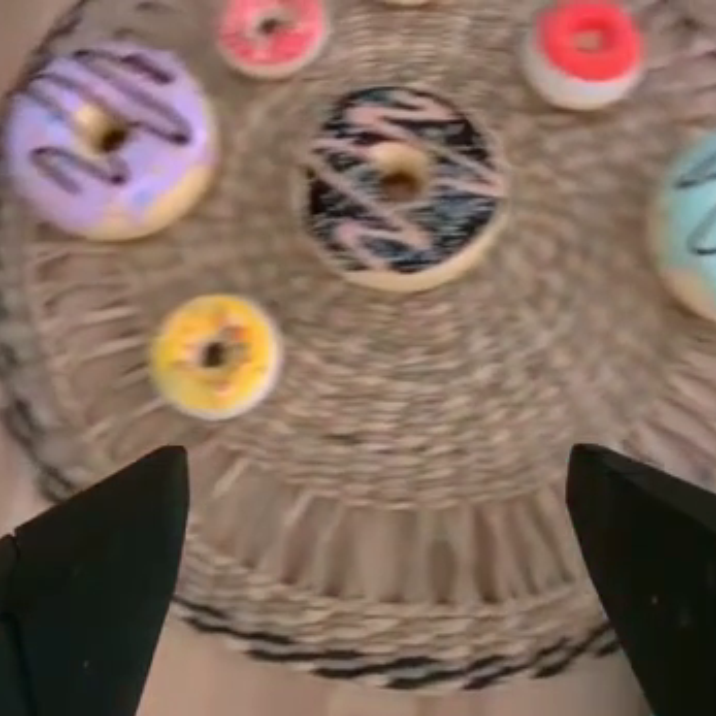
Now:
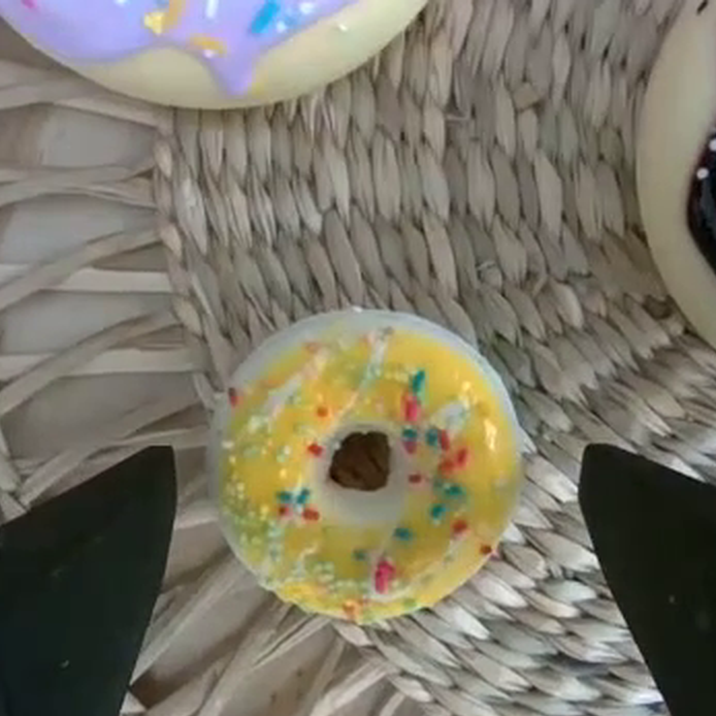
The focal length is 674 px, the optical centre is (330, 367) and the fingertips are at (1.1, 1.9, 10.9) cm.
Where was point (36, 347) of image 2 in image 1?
[78, 348]
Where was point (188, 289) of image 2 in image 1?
[137, 312]
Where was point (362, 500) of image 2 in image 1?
[214, 369]
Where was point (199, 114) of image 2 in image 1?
[130, 243]
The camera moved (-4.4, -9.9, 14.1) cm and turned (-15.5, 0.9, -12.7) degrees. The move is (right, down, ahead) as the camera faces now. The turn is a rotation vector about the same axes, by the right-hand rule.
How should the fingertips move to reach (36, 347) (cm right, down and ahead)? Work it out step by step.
Same point in image 1: (78, 348)
Lens distortion: small
With the camera's turn undone = (78, 348) rotated by (15.5, -0.9, 12.7) degrees = (83, 99)
Shift in y = 99 - 347 = -248 px
Pixels from centre = 99 - 367 = -268 px
Depth = (focal length · move down - pixels from centre · move ahead) / shift = (674 · (-9.9) - (-268) · 14.1) / (-248) = (-6672.6 - (-3778.8)) / (-248) = -2893.8 / (-248) = 11.7 cm
Right of the camera = (x - centre x) · depth / focal length = (36 - 330) · 11.7 / 674 = -5.1 cm
Down from the camera = (y - centre y) · depth / focal length = (347 - 367) · 11.7 / 674 = -0.3 cm
From the fingertips = (right, down, depth) - fingertips = (-5.1, -0.3, 11.7) - (1.1, 1.9, 10.9) = (-6.2, -2.2, 0.8) cm
Would closing now pinch that exact spot? no
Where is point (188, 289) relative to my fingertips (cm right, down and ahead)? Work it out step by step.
Same point in image 1: (137, 312)
Lens distortion: small
With the camera's turn undone = (137, 312) rotated by (15.5, -0.9, 12.7) degrees = (151, 73)
Shift in y = 73 - 289 = -216 px
Pixels from centre = 73 - 367 = -294 px
Depth = (focal length · move down - pixels from centre · move ahead) / shift = (674 · (-9.9) - (-294) · 14.1) / (-216) = (-6672.6 - (-4145.4)) / (-216) = -2527.2 / (-216) = 11.7 cm
Right of the camera = (x - centre x) · depth / focal length = (188 - 330) · 11.7 / 674 = -2.5 cm
Down from the camera = (y - centre y) · depth / focal length = (289 - 367) · 11.7 / 674 = -1.4 cm
From the fingertips = (right, down, depth) - fingertips = (-2.5, -1.4, 11.7) - (1.1, 1.9, 10.9) = (-3.6, -3.3, 0.8) cm
Would closing now pinch that exact spot? no
